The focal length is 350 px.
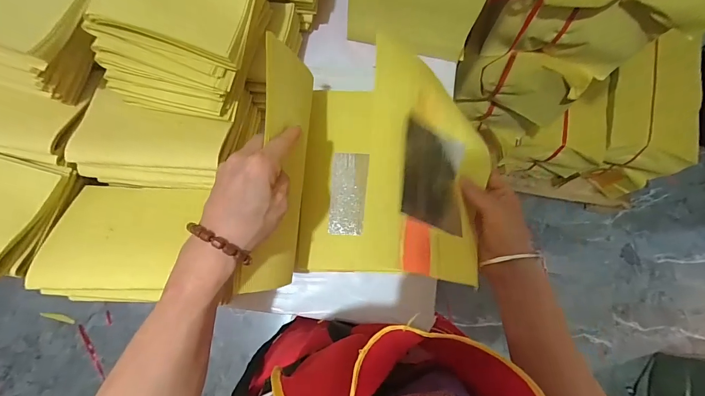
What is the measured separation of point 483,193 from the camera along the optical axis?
373 millimetres

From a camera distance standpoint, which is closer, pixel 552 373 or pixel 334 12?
pixel 552 373

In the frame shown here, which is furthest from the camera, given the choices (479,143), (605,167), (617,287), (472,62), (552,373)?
(617,287)

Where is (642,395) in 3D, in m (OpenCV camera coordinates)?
(1.002, 0.681, 1.209)

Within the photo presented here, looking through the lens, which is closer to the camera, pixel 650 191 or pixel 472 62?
pixel 472 62

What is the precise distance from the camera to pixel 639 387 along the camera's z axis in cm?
121.9

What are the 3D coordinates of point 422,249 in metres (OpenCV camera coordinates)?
(0.061, 0.045, 0.304)

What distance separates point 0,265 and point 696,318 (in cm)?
195.0

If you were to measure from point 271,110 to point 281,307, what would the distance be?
0.749ft

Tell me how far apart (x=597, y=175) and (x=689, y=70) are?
1.241ft

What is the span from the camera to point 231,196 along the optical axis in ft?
0.883

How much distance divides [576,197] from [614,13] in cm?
99.0

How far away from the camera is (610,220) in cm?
135.2

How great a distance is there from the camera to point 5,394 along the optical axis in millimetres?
1208

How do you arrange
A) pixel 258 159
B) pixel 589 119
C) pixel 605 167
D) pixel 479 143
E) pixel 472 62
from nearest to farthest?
1. pixel 258 159
2. pixel 479 143
3. pixel 472 62
4. pixel 589 119
5. pixel 605 167

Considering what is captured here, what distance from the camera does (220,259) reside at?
0.257 metres

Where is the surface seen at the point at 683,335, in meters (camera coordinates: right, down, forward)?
(1.205, 0.502, 1.275)

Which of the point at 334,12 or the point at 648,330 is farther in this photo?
the point at 648,330

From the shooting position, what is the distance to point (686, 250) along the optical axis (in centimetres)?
137.0

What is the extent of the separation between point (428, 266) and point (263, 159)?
0.164 m

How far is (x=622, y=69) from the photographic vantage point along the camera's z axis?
101.9cm

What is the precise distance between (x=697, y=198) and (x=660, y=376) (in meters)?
0.726

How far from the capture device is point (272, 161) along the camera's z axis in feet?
0.915
